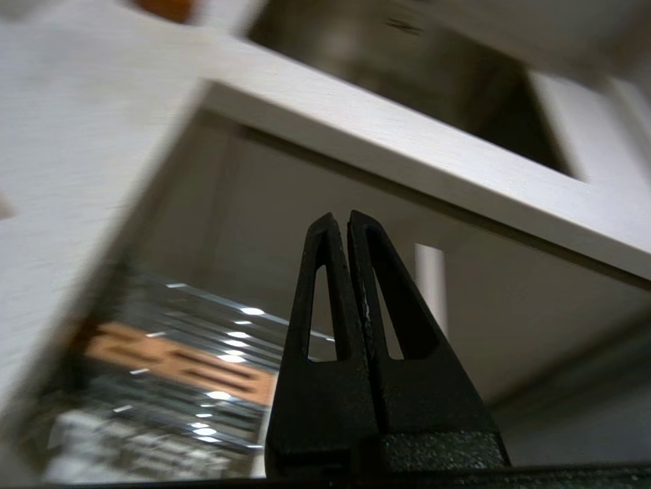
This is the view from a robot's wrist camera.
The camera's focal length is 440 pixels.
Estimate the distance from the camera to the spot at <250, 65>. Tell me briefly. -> About 487 mm.
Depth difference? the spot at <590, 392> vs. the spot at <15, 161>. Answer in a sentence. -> It's 502 mm deeper.
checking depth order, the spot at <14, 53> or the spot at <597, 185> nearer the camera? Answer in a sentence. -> The closer one is the spot at <14, 53>.
